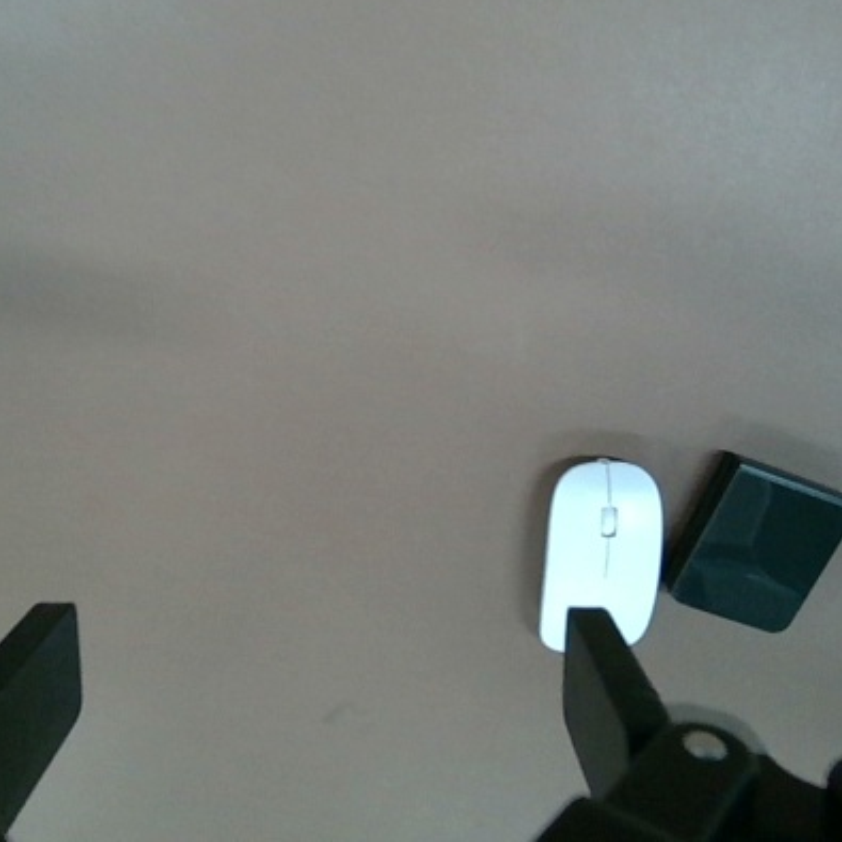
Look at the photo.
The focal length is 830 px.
**Question:** How far past the fingertips, in the pointing direction, is the phone, in cm?
**Answer:** 25.4 centimeters

**Question:** How far should you strafe to line up with the mouse, in cm?
**Answer:** right by 12.4 centimeters

**Question:** Left or right: which way must the jaws travel to line up with the phone?
**Answer:** right

**Question:** If the hand keeps moving straight where it points, how far until the fingertips are level with the mouse, in cm?
**Answer:** 24.0 centimeters

